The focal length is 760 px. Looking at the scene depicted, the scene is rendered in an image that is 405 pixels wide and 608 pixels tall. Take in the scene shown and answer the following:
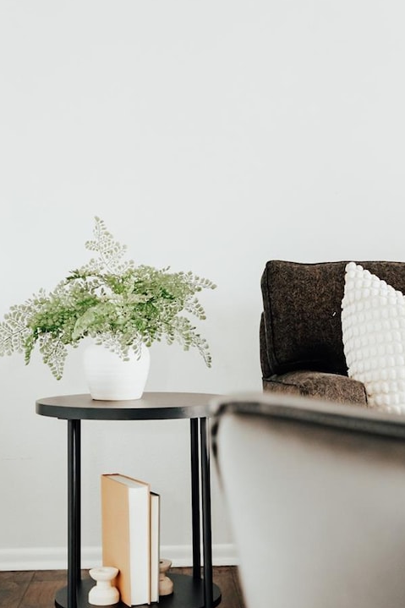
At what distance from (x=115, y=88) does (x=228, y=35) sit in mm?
394

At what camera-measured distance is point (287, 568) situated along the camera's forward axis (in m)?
0.32

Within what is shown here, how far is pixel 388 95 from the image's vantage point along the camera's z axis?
240cm

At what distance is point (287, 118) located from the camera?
238cm

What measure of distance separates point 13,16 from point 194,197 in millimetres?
793

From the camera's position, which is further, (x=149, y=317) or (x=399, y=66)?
(x=399, y=66)

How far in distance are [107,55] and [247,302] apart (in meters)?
0.88

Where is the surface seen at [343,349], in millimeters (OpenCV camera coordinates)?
(364, 118, 1955)

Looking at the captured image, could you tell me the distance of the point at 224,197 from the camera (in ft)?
7.74

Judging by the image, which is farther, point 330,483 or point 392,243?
point 392,243

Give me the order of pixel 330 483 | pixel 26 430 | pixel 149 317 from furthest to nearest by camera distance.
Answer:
pixel 26 430, pixel 149 317, pixel 330 483

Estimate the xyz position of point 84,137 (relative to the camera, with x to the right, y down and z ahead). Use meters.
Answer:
(-0.37, -0.52, 2.35)

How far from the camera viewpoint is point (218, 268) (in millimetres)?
2357

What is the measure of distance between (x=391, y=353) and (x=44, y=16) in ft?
4.98

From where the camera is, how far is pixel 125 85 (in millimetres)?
2359

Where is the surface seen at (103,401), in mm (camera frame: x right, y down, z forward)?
(-226, 222, 1734)

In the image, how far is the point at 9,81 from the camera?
92.2 inches

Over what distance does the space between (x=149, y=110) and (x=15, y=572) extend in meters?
1.46

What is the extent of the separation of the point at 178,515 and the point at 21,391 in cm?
61

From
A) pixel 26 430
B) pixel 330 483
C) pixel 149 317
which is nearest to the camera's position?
pixel 330 483

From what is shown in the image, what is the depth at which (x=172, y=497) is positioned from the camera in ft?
7.69

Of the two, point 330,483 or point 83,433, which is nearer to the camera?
point 330,483

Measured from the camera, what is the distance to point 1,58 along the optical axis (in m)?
2.34
